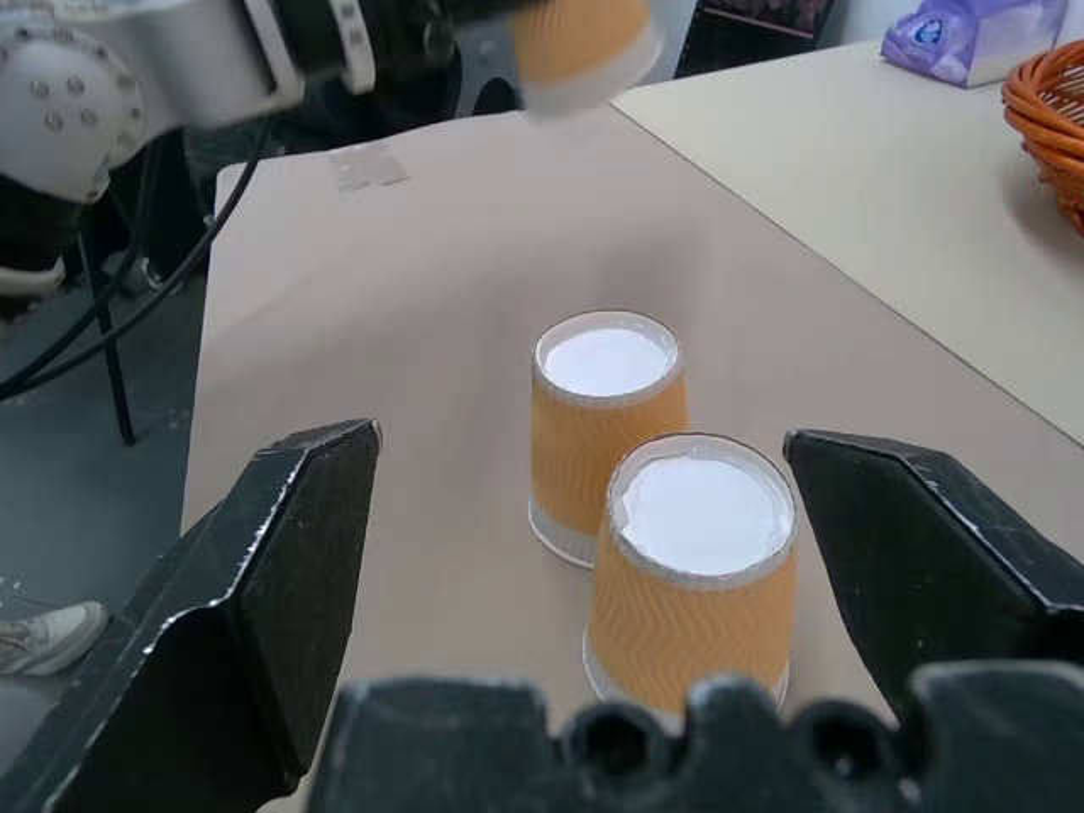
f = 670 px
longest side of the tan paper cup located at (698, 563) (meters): 0.080
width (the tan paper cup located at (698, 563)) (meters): 0.053
